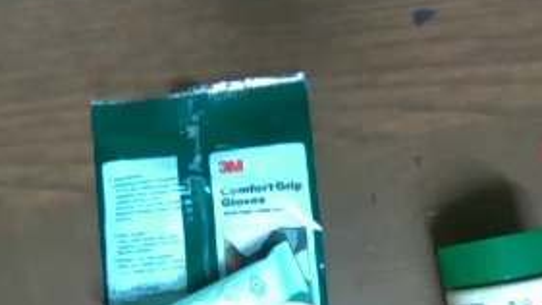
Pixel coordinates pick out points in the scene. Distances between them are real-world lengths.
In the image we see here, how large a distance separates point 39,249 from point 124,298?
0.214ft

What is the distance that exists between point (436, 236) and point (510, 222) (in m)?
0.047

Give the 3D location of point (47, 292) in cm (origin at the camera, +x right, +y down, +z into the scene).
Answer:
(-14.0, 8.8, 38.4)

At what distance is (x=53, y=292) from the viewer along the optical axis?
384 millimetres

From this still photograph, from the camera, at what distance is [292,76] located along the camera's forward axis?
1.344 ft

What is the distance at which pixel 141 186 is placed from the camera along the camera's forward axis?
1.266ft

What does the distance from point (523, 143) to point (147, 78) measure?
0.247m

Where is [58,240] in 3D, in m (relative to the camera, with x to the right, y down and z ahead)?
(-0.135, 0.056, 0.390)

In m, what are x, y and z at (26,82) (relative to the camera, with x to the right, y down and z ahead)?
(-0.163, -0.047, 0.410)

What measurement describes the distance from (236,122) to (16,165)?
14.6cm

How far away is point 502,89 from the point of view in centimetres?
41.4

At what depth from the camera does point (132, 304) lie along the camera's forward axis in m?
0.373

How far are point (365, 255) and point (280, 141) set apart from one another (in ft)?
0.290

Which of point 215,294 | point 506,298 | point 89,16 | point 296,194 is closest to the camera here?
point 506,298

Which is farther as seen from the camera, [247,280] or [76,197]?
[76,197]

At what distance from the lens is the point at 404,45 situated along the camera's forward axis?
0.419m

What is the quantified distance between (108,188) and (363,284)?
0.556ft

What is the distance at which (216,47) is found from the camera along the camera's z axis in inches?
16.40

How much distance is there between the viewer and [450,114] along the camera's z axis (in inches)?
16.15

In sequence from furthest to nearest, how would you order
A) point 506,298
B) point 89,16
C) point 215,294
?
point 89,16
point 215,294
point 506,298

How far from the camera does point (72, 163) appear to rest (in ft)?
1.312

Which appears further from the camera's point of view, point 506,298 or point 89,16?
point 89,16

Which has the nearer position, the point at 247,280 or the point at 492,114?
the point at 247,280
